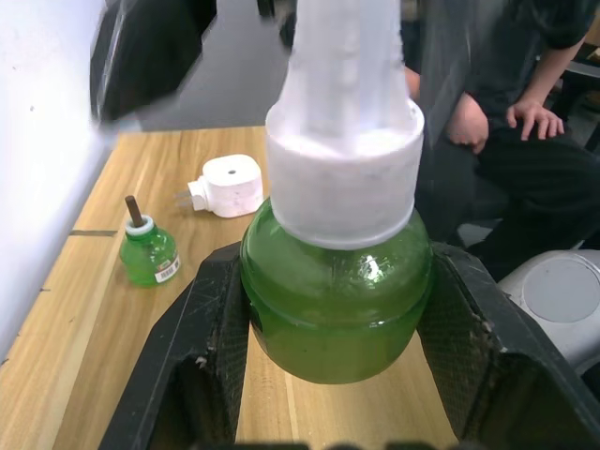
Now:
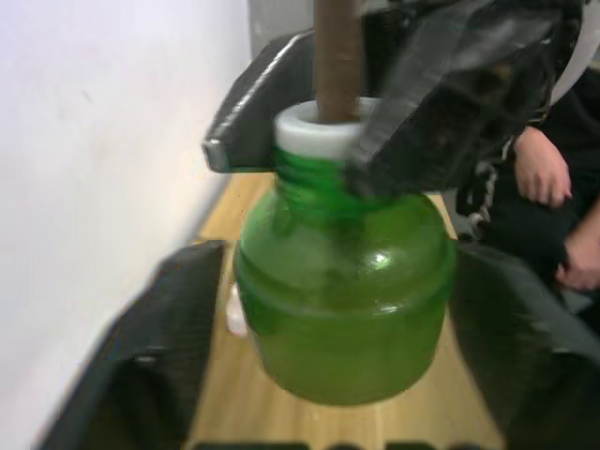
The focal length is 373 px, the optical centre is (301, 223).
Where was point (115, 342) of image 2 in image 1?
on the gripper
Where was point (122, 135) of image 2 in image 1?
out of view
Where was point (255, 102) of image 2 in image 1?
moved
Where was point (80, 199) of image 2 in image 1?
out of view
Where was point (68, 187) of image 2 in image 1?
out of view
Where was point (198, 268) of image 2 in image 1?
on the gripper
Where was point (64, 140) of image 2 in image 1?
out of view
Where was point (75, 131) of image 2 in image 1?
out of view
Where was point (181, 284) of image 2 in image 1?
on the gripper
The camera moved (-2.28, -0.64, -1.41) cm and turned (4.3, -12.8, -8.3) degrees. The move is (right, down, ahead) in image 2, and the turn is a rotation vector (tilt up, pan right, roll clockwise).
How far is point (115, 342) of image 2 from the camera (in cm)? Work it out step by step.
Match in image 1: it moves with the camera, so can't triangulate
Depth by eye ~ 6.1 cm
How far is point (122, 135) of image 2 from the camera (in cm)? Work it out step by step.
Match in image 1: out of view, so can't triangulate
Depth by eye ~ 30.2 cm
